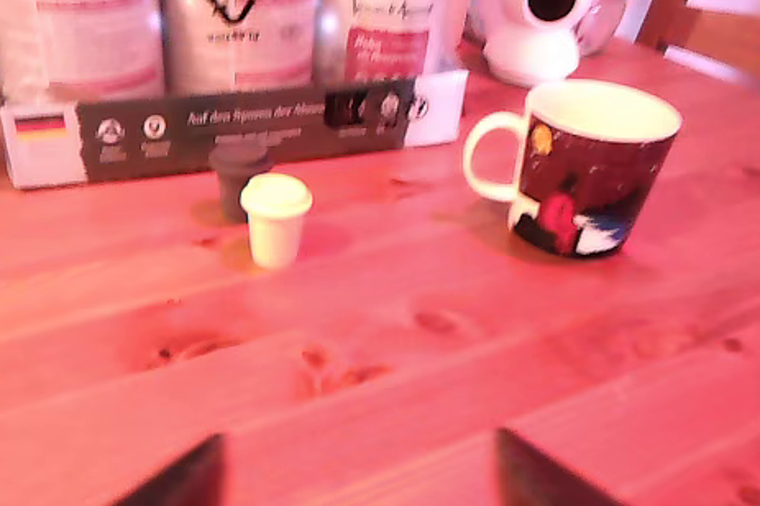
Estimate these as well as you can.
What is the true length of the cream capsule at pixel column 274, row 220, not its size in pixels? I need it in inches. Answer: 2.0
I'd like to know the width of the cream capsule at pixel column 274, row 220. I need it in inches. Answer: 1.1
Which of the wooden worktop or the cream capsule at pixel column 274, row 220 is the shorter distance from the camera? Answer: wooden worktop
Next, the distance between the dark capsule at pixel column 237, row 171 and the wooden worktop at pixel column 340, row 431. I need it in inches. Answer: 6.6
